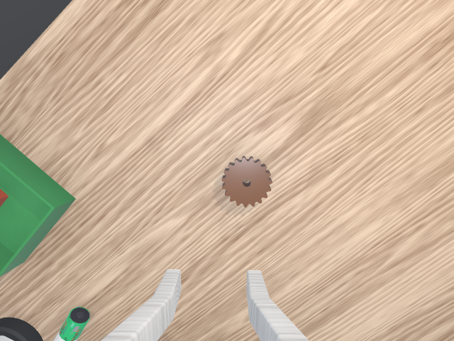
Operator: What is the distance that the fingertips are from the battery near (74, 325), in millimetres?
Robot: 262
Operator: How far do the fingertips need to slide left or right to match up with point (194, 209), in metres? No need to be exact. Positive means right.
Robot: -0.03
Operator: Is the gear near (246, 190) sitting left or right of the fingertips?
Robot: right
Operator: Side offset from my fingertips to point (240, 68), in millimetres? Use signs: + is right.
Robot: +22
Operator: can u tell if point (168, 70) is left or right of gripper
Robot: left
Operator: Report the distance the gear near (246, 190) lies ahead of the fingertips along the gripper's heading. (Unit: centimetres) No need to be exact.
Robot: 12
